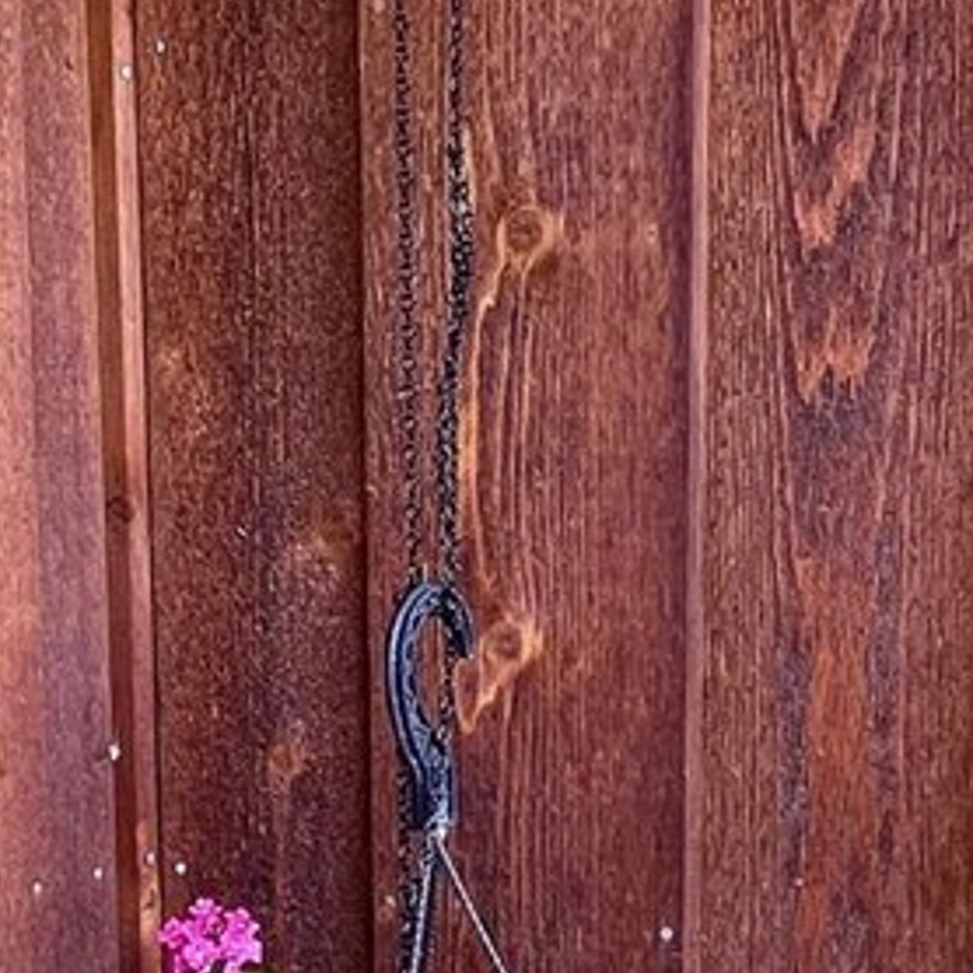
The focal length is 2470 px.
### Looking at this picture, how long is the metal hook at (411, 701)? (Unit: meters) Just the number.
0.118

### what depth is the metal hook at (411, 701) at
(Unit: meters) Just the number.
1.141

